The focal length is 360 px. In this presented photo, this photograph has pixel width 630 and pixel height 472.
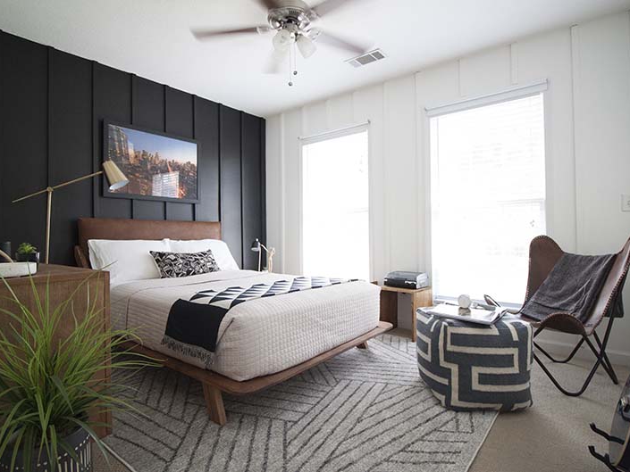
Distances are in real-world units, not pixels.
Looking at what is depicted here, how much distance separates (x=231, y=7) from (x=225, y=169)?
2.21 meters

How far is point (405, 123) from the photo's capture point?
390cm

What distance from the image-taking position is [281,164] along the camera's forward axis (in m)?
5.03

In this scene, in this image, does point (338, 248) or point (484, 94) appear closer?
point (484, 94)

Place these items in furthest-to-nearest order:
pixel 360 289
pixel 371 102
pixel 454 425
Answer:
pixel 371 102 > pixel 360 289 > pixel 454 425

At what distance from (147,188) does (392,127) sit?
8.92ft

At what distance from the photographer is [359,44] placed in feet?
10.6

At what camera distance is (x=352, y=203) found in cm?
439

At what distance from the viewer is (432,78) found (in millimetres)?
3700

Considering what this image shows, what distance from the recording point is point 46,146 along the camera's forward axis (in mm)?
3204

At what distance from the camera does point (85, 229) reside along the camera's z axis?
334 centimetres

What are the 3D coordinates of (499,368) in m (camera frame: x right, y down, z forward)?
(1.02, 0.74, 2.02)

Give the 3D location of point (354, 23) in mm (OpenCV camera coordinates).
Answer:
(313, -1696, 2908)

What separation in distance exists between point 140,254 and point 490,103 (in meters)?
3.53

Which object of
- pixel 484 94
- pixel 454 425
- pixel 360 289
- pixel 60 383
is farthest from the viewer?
pixel 484 94

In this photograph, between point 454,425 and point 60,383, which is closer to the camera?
point 60,383

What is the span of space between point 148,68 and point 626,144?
13.8 ft

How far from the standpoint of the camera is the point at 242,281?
3.12 meters

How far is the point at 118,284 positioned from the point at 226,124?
2.52m

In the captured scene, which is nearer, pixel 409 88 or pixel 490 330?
pixel 490 330

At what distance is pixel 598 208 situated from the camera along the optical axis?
2860 mm

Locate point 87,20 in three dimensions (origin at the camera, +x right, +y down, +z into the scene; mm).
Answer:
(-1767, -1670, 2841)

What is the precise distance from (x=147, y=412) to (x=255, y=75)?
3.20 m
